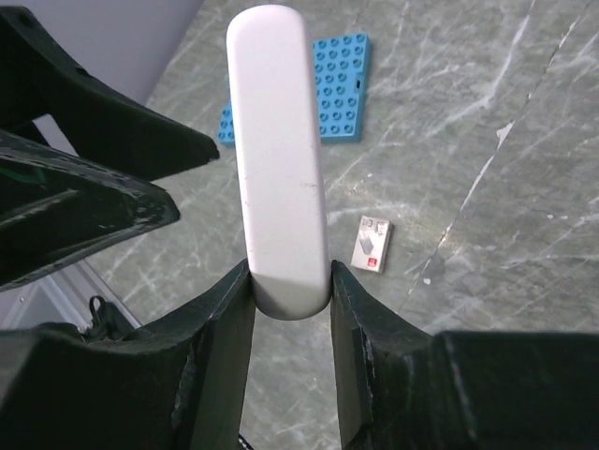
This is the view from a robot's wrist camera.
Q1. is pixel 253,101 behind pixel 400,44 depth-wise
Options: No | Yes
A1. No

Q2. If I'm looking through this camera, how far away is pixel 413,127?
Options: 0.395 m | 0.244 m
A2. 0.395 m

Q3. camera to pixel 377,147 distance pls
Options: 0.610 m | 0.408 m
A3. 0.408 m

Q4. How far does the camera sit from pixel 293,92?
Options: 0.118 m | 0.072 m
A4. 0.118 m

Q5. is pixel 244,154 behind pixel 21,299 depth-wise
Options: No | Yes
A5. No

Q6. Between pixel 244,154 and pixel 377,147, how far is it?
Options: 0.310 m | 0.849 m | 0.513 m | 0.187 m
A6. 0.310 m

